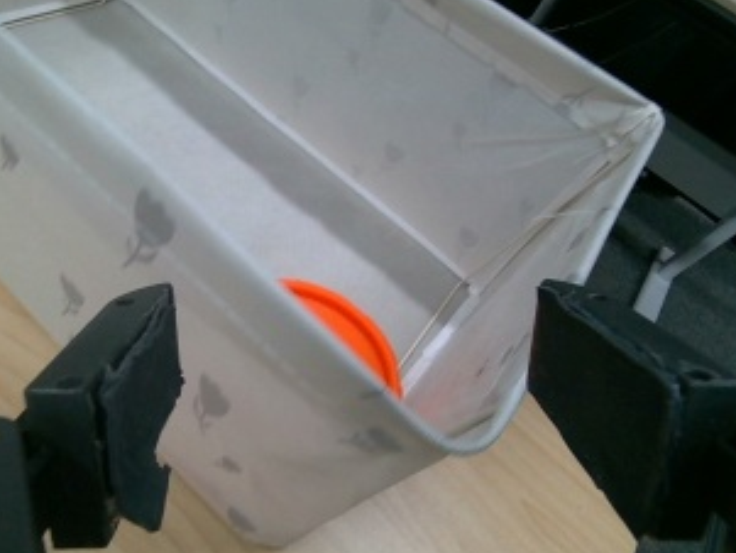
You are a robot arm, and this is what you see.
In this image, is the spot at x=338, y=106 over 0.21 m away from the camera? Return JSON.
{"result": true}

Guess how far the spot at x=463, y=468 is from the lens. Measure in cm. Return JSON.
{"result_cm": 36.5}

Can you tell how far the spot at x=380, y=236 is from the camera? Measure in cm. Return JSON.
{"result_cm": 45.4}

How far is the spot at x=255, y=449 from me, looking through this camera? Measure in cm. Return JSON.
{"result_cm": 20.7}

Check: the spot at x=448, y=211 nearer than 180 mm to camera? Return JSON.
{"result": false}

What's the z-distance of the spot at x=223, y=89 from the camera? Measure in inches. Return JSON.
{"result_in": 19.1}

